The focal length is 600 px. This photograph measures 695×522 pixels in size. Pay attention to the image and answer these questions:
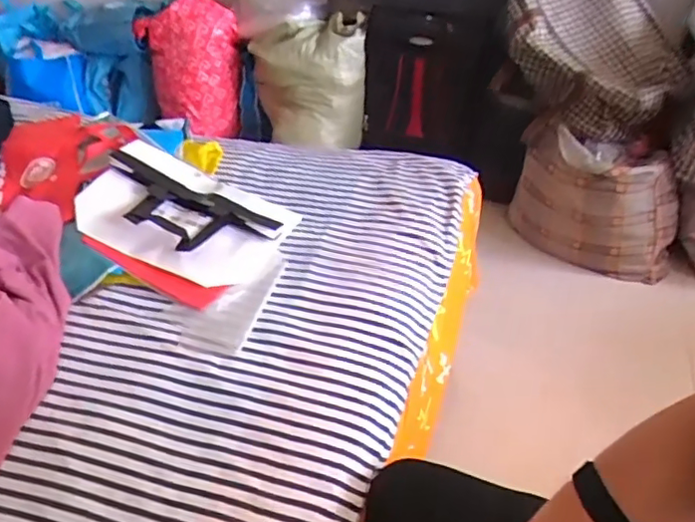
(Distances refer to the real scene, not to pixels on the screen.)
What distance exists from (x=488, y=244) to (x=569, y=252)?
0.711 feet

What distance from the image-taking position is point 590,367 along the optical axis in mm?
1511

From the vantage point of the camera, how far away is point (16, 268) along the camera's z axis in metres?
0.911

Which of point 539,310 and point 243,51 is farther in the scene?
point 243,51

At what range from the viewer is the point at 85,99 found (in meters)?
2.067

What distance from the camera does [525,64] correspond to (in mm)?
1575

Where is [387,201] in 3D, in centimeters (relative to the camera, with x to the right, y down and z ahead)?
(7.4, -10.9, 109.6)

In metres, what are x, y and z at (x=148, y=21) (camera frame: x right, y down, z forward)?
(-0.604, -0.728, 1.819)

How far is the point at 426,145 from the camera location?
6.255 ft

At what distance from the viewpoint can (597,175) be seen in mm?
1466

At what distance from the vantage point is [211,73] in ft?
6.328

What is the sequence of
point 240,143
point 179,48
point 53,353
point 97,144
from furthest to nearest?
point 179,48 → point 240,143 → point 97,144 → point 53,353

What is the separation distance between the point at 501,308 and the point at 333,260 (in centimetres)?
73.2

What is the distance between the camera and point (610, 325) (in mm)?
1545

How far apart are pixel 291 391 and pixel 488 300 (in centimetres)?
91.1

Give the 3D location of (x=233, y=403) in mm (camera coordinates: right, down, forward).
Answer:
(-148, 186, 777)

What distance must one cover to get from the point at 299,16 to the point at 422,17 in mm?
413

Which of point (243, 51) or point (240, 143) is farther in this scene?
point (243, 51)

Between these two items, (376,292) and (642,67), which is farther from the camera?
(642,67)

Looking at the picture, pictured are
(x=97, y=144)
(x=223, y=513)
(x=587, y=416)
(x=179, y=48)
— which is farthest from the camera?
(x=179, y=48)

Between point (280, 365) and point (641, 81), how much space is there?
1174mm

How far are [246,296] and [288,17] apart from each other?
1215 millimetres

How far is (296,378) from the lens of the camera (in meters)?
0.809
